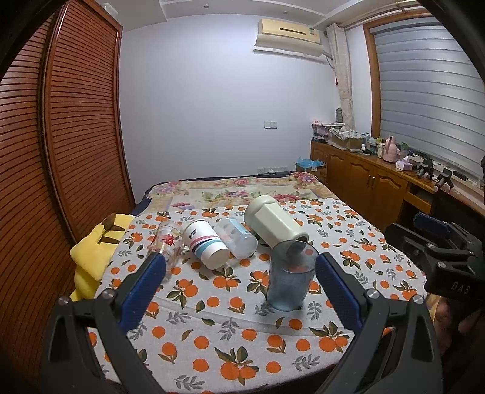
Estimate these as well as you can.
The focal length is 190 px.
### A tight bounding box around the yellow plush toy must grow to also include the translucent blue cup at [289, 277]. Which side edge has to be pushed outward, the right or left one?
right

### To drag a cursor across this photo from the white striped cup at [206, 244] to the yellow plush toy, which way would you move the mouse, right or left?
left

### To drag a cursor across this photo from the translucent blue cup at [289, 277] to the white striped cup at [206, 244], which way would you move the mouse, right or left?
left

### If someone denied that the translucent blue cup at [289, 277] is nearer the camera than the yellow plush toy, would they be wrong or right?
wrong

